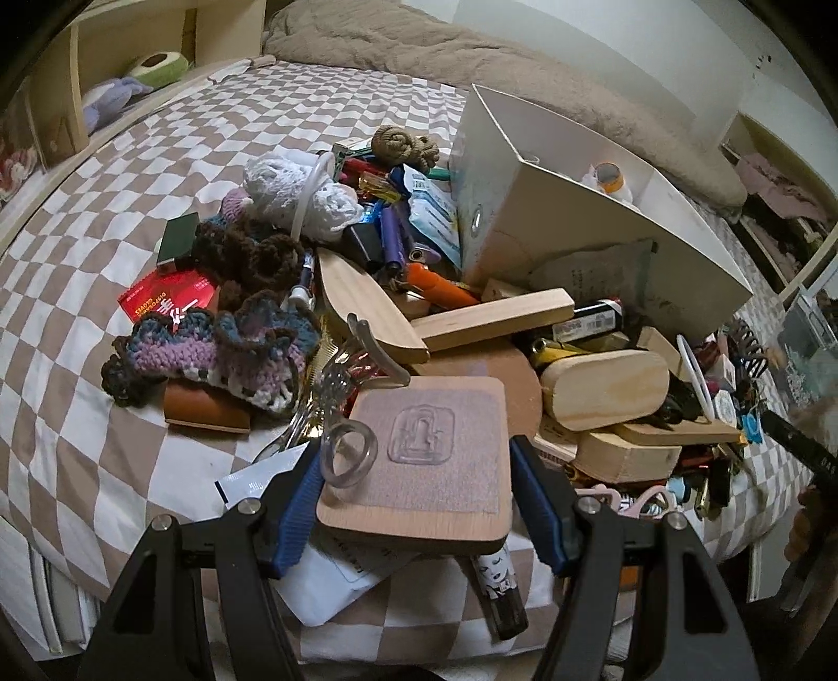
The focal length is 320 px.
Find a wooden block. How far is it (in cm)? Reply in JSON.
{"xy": [498, 318], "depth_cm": 17.3}
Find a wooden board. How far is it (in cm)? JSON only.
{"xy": [603, 388], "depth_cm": 15.6}
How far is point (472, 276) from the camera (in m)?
0.218
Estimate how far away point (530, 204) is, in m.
0.163
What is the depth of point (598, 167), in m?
0.325
